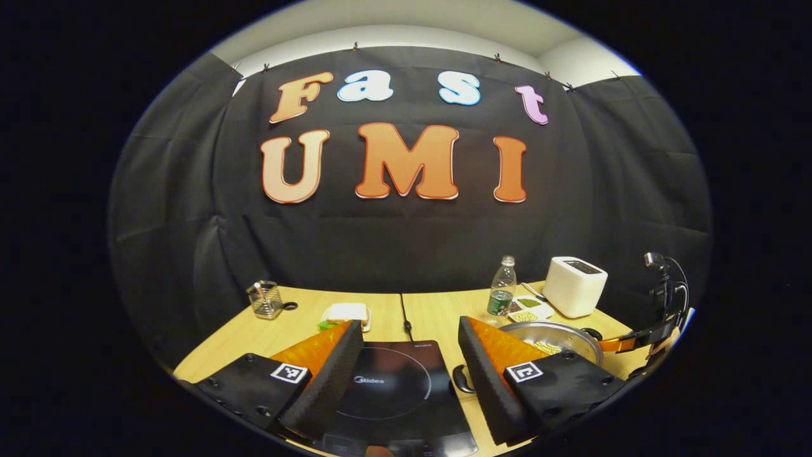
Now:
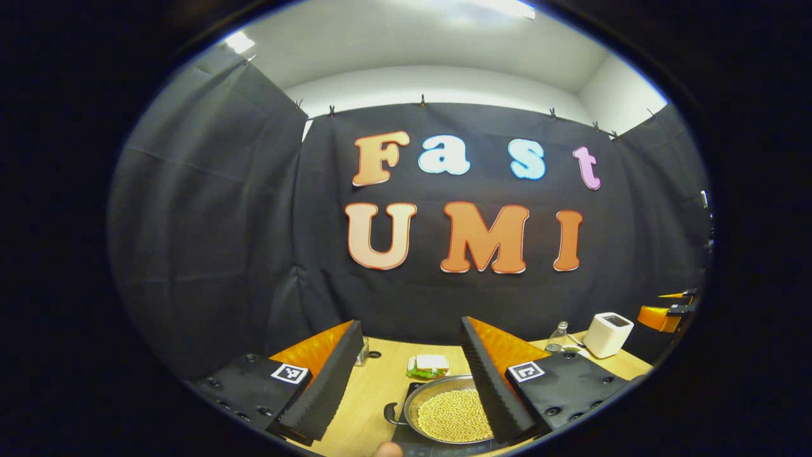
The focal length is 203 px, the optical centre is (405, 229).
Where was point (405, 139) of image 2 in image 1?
[328, 78]
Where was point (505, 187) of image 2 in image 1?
[431, 111]
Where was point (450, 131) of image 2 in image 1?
[377, 67]
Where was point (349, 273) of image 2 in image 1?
[266, 214]
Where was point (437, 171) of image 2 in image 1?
[356, 99]
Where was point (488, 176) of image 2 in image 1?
[413, 101]
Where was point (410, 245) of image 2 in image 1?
[322, 172]
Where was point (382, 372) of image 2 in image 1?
[294, 327]
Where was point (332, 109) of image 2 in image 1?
[266, 66]
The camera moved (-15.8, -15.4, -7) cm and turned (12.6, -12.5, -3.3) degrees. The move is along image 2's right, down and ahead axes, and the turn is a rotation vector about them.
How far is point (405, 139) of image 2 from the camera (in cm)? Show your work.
Match in image 1: (328, 78)
Lens distortion: too large to triangulate
Depth by eye ≈ 89.6 cm
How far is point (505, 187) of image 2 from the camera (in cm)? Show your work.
Match in image 1: (431, 111)
Lens distortion: too large to triangulate
Depth by eye ≈ 78.8 cm
